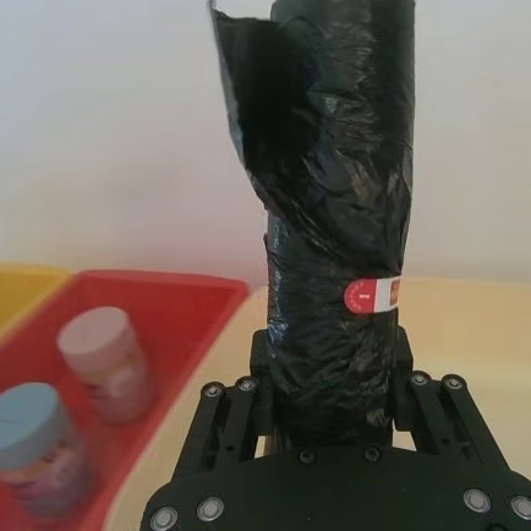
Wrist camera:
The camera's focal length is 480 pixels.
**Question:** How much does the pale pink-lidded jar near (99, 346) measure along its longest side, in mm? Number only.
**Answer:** 91

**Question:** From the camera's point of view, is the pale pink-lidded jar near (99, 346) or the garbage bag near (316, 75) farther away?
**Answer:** pale pink-lidded jar

